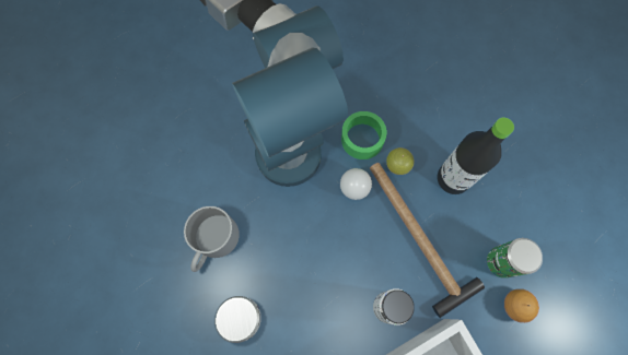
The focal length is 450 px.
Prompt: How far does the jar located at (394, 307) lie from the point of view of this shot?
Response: 78.8 centimetres

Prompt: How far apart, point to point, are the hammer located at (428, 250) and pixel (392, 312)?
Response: 19.1 centimetres

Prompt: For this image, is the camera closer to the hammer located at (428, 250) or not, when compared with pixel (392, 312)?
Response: no

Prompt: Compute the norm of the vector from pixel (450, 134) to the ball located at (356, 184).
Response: 27.1 centimetres

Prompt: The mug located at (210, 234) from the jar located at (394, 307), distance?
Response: 41.1 centimetres

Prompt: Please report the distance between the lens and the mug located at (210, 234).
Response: 96.7 centimetres

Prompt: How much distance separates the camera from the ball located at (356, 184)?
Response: 92.5 centimetres

